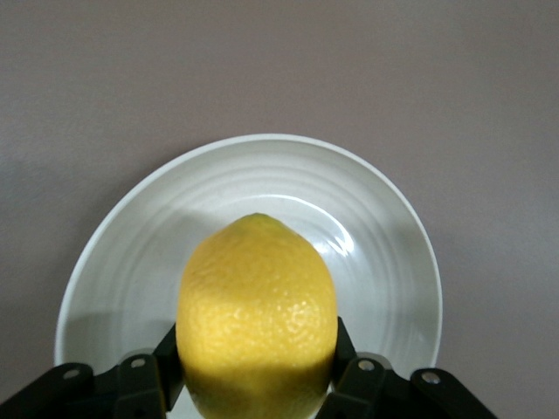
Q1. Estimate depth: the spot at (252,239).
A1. About 4.6 inches

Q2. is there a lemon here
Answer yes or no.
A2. Yes

